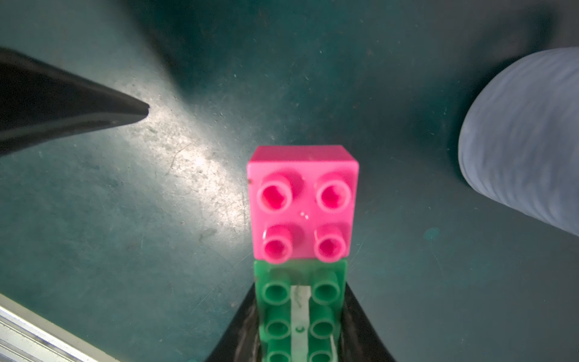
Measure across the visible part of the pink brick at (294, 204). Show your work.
Physical size ≈ 3.3 cm
Edge pixels: (249, 204), (354, 204)
Size in the image = 354 - 249 = 105 px
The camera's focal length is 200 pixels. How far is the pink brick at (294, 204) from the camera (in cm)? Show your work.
Distance from the camera = focal length × physical size / size in the image = 200 × 3.3 / 105 = 6.3 cm
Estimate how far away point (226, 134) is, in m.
0.15
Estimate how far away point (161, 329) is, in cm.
21.3
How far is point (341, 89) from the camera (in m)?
0.14
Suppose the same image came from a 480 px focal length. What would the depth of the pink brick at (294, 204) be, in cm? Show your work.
Distance from the camera = focal length × physical size / size in the image = 480 × 3.3 / 105 = 15.1 cm
